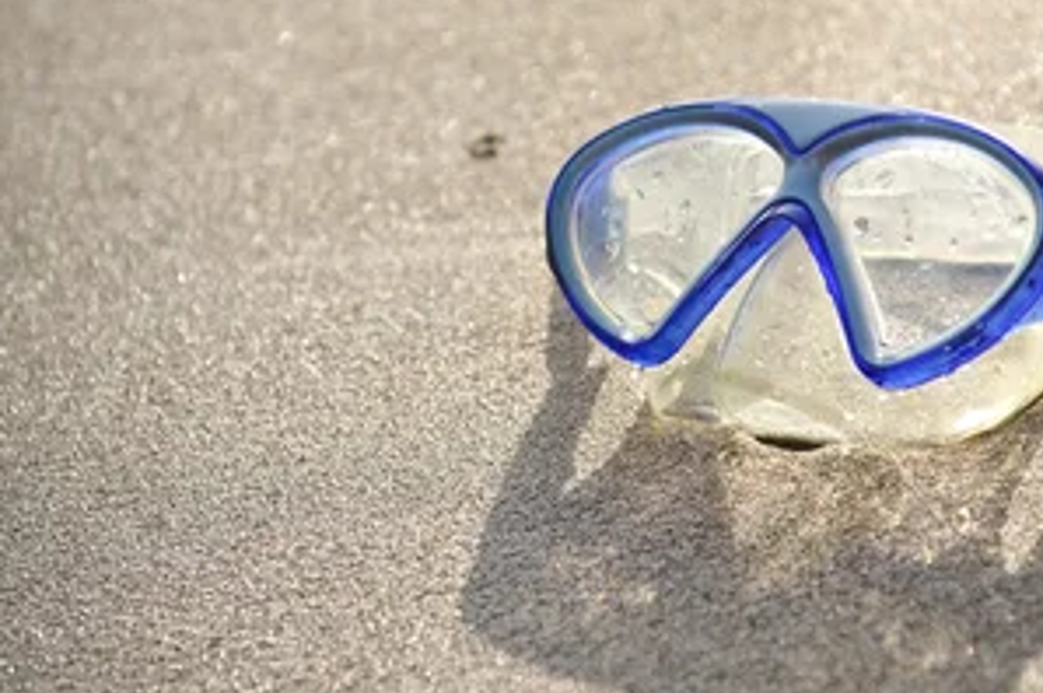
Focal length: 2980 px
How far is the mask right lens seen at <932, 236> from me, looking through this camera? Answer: 35.2 inches.
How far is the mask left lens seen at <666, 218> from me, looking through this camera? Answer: 35.9 inches.
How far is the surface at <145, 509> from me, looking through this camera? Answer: 35.6 inches.
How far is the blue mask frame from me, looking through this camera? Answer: 34.3 inches.
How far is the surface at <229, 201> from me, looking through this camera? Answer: 40.1 inches.
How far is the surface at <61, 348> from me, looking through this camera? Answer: 38.1 inches.
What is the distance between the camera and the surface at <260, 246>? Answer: I'd say 39.2 inches.
